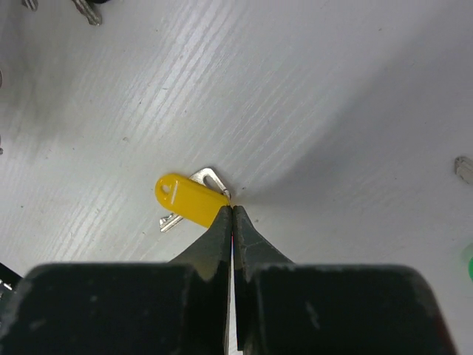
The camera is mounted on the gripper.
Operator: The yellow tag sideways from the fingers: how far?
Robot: left: 2.8 cm
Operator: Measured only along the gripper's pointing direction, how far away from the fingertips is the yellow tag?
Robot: 1.2 cm
